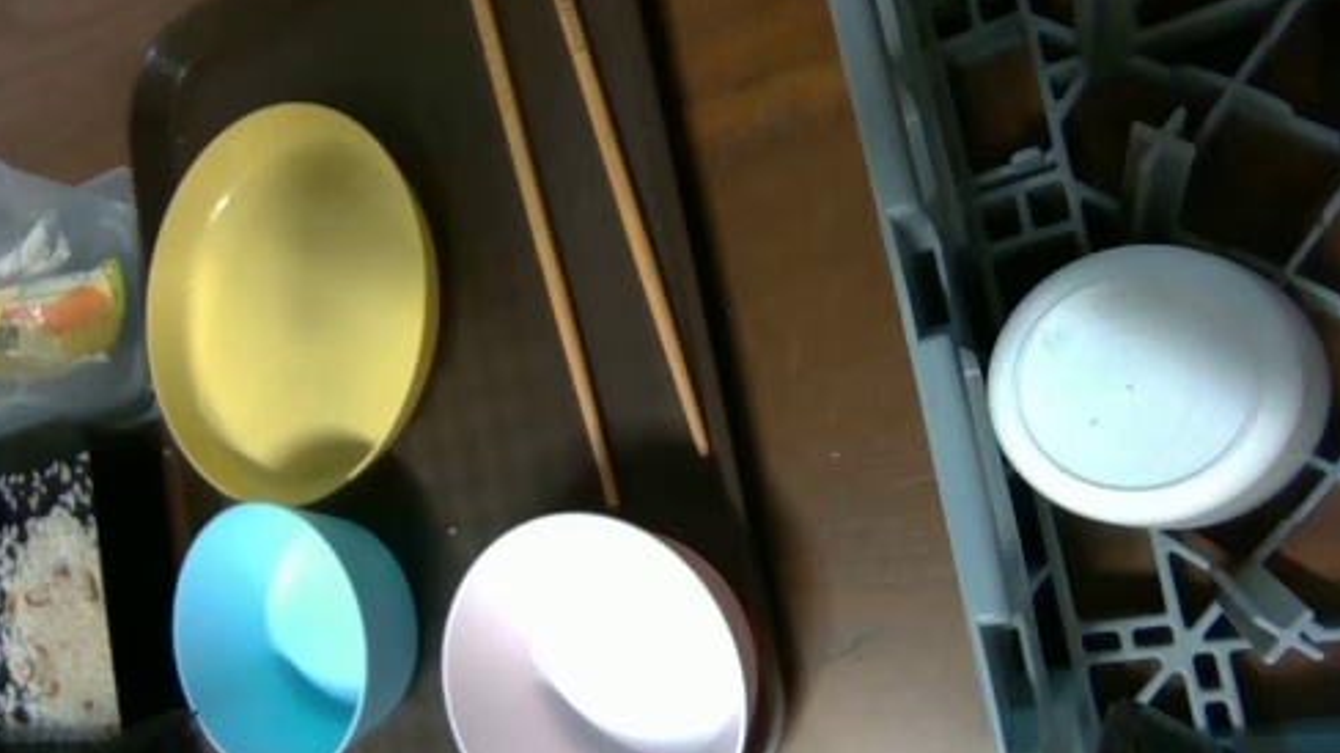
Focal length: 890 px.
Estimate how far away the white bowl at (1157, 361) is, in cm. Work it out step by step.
Actual span ≈ 5.8 cm
Edges: (1158, 248), (1158, 526)
Apparent span = 526 − 248 = 278 px
Distance = focal length × actual span / apparent span = 890 × 5.8 / 278 = 18.6 cm
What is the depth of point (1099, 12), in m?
0.24
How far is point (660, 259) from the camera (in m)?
0.34
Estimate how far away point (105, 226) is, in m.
0.47
